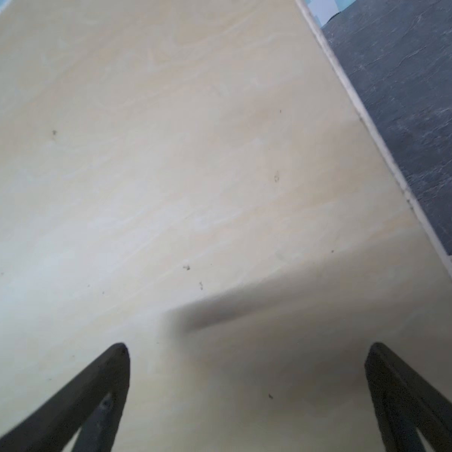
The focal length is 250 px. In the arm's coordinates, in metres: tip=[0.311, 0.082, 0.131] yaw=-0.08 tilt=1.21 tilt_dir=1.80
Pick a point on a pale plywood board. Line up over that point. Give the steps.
Pale plywood board: at (148, 190)
Going straight down, the gripper lands at: (273, 369)
Error right in the image ≈ -0.018 m
Error up in the image ≈ 0.058 m
Image right, in the arm's axes = (cos(yaw), sin(yaw)) = (cos(-0.08), sin(-0.08)) = (0.997, -0.080)
Image up, in the arm's axes = (-sin(yaw), cos(yaw)) = (0.080, 0.997)
Move = error right · image right + error up · image up = -0.018 · (0.997, -0.080) + 0.058 · (0.080, 0.997) = (-0.013, 0.059) m
New position = tip + move = (0.311, 0.082) + (-0.013, 0.059) = (0.298, 0.141) m
Length of the move = √((-0.013)² + 0.059²) = 0.060 m
Already lined up (within 0.02 m)? 0.060 ≥ 0.02, so no
